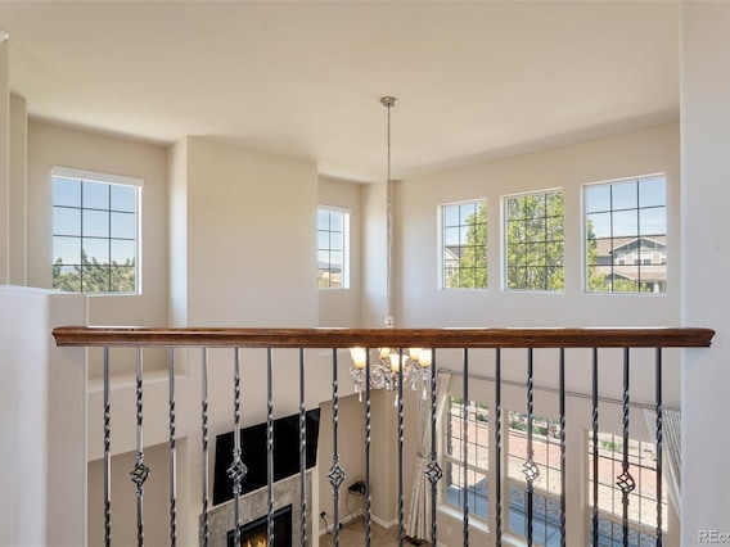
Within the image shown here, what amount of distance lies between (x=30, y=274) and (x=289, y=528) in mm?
4201

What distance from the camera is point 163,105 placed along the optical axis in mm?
3910

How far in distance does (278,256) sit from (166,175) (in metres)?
1.60

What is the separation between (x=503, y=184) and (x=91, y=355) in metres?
5.19

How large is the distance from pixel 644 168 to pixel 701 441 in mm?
3818

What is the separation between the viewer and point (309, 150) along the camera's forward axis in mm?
5368

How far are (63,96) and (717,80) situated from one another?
175 inches

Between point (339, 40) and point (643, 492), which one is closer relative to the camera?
point (339, 40)

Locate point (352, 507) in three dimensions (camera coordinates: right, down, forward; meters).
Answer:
(-0.19, 3.78, 7.07)

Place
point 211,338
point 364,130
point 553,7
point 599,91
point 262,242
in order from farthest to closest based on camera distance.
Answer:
point 262,242
point 364,130
point 599,91
point 553,7
point 211,338

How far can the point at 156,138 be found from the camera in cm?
482

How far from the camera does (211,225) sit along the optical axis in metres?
4.97

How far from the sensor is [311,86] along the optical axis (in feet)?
11.4

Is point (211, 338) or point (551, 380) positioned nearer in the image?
point (211, 338)

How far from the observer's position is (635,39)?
9.13 ft

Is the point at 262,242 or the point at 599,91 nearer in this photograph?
the point at 599,91

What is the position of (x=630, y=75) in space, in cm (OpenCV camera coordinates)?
(201, -150, 329)

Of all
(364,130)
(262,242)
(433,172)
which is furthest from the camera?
(433,172)

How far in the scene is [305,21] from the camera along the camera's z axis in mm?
2592

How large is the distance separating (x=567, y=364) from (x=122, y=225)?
209 inches

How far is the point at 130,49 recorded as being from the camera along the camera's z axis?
2.93m

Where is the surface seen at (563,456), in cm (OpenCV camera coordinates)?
(69, 64, 152)

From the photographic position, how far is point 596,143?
4864 millimetres
